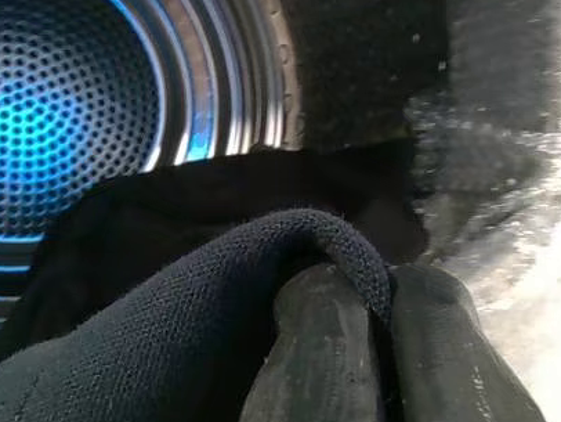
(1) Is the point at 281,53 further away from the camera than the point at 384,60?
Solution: Yes.
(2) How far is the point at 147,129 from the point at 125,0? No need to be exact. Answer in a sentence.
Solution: A straight line from the point at 147,129 to the point at 125,0 would be 0.15 m long.
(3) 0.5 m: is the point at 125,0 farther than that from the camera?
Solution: Yes.
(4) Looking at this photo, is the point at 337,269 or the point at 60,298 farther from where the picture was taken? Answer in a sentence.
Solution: Of the point at 337,269 and the point at 60,298, the camera is farther from the point at 60,298.
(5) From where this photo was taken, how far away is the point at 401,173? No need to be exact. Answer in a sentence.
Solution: The point at 401,173 has a depth from the camera of 0.29 m.
